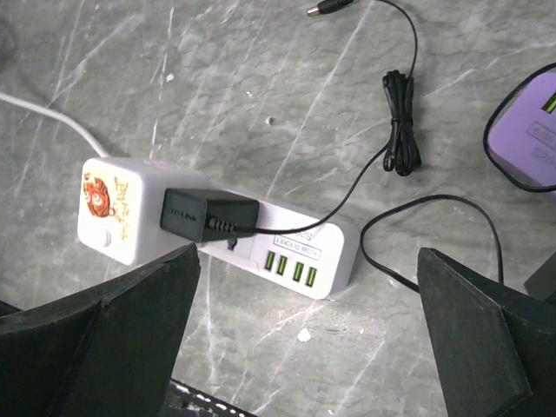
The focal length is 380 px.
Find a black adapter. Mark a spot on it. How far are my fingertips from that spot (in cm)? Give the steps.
Where the fingertips would meet: pixel (308, 254), depth ~ 14.9 cm
Black adapter: pixel (197, 208), depth ~ 20.8 cm
Forward = object depth - fingertip depth = 20.8 - 14.9 = 5.9 cm
Right of the fingertips ~ -6.4 cm
Down from the fingertips ~ -1.7 cm
Straight-line distance = sqrt(forward**2 + right**2 + down**2) = sqrt(5.9**2 + (-6.4)**2 + (-1.7)**2) = 8.9 cm
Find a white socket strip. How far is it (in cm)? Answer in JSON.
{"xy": [304, 261], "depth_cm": 23.6}
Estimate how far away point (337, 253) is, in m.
0.229
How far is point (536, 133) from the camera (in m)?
0.188
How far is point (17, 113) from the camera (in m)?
0.414
